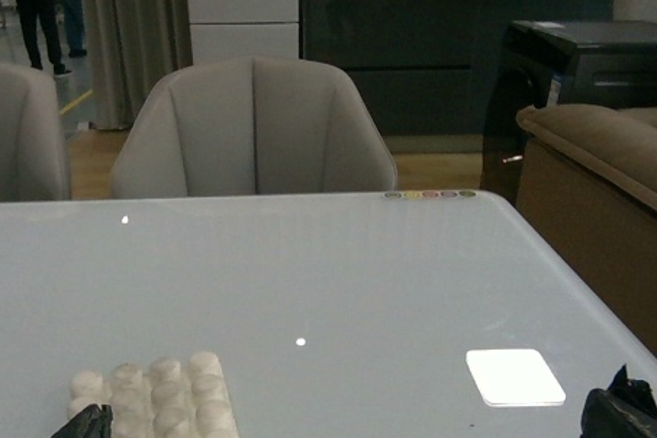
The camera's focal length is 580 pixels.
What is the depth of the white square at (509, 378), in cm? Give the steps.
Actual size: about 7.3 cm
Edge pixels: (473, 378), (554, 378)
Size in the image = 554 - 473 = 81 px
Distance = focal length * actual size / size in the image = 580 * 7.3 / 81 = 52.3 cm
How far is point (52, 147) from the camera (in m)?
0.963
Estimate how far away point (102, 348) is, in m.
0.553
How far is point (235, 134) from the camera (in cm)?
101.5
